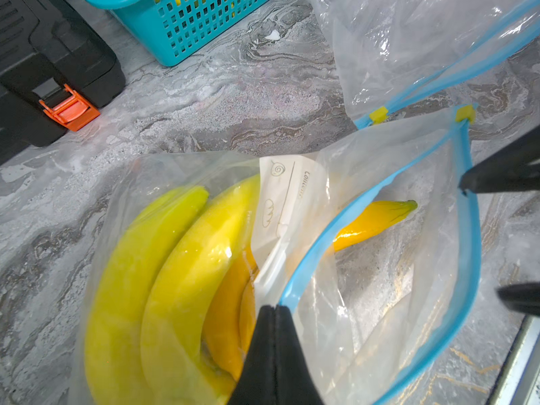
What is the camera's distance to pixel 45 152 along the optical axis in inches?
10.65

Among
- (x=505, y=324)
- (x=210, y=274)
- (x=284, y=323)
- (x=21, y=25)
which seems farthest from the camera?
(x=21, y=25)

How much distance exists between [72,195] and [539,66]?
1.964ft

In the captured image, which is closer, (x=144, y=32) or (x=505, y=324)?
(x=505, y=324)

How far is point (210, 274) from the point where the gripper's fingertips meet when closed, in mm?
70

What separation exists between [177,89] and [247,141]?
12.0cm

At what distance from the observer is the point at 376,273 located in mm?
219

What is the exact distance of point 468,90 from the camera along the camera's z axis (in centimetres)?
27.5

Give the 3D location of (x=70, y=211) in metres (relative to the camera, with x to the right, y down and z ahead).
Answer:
(-0.212, 0.008, 0.248)

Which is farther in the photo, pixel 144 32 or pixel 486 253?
pixel 144 32

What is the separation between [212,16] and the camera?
0.288m

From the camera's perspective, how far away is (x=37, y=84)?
0.745ft

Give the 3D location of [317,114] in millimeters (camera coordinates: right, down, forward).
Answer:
(58, -101, 271)

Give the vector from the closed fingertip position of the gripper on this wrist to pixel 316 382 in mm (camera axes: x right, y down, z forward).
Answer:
(33, 85, 84)

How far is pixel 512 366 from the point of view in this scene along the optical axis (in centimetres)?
19.4

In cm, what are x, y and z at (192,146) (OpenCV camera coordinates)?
(-9.0, -6.2, 26.5)

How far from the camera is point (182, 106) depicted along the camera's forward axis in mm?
282

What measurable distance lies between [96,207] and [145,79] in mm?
165

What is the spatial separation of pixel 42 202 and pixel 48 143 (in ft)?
0.218

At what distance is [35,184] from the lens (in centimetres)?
25.9

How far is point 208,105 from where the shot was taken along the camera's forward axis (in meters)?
0.281

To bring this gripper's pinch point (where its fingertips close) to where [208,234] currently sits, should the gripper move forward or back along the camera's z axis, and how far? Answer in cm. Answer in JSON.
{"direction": "forward", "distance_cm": 5.9}

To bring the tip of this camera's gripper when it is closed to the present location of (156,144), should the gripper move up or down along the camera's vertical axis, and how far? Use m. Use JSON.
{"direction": "up", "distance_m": 0.109}

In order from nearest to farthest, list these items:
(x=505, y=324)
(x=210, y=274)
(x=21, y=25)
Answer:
1. (x=210, y=274)
2. (x=505, y=324)
3. (x=21, y=25)

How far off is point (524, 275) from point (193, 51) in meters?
0.442

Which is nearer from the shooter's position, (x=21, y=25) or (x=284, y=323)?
(x=284, y=323)

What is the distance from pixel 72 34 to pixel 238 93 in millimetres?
170
